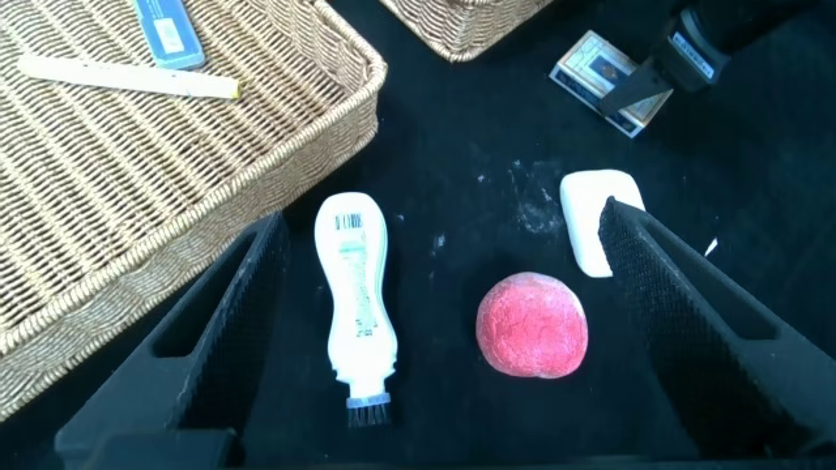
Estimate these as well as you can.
1. What horizontal direction, left or right, takes the white brush-tipped bottle at (355, 307) to the red-pink peach at (532, 324) in this picture?
right
2. Is the red-pink peach at (532, 324) under 5 cm across? Write 1 for yes and 0 for no.
0
